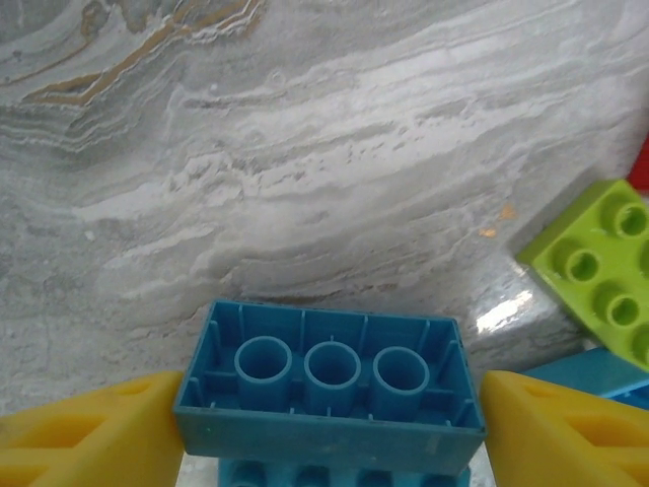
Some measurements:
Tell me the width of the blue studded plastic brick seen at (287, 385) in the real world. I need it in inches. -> About 1.3 inches.
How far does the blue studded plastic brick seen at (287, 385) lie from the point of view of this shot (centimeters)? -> About 8.6 centimeters.
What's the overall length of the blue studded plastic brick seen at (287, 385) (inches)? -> About 2.4 inches.
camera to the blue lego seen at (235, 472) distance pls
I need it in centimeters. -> About 9.5 centimeters.
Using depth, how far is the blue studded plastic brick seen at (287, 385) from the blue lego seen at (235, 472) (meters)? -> About 0.030 meters.
